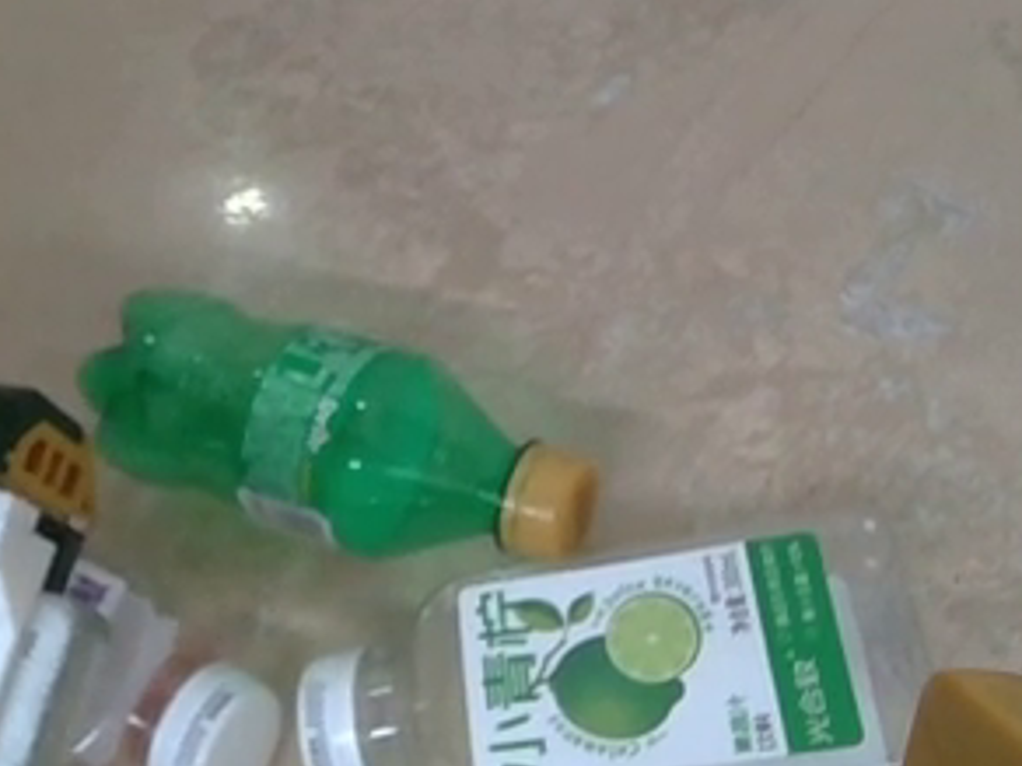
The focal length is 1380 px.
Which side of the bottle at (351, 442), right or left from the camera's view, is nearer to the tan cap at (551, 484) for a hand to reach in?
Right.
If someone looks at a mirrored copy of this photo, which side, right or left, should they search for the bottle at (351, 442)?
Right.
